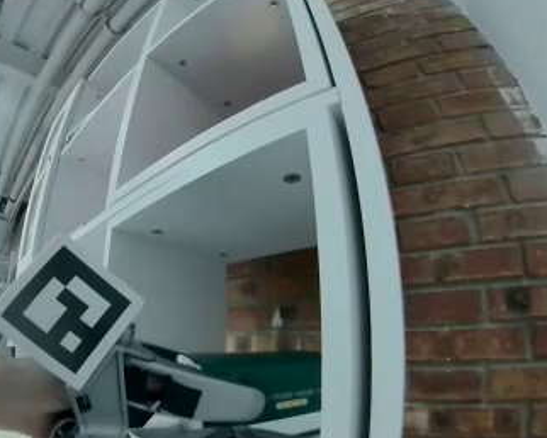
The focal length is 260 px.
range to the green pack at x=274, y=372 - 0.18 m
closest between the point at x=253, y=297 and the point at x=102, y=352 - The point at x=102, y=352
the point at x=22, y=104 or the point at x=148, y=267 farther away - The point at x=22, y=104
point-to-point distance the point at x=289, y=146–the green pack at x=274, y=372 - 0.17 m
depth reading for the point at x=231, y=201 - 0.26 m
the point at x=289, y=146 z-depth - 0.19 m
depth at the point at x=211, y=265 - 0.42 m
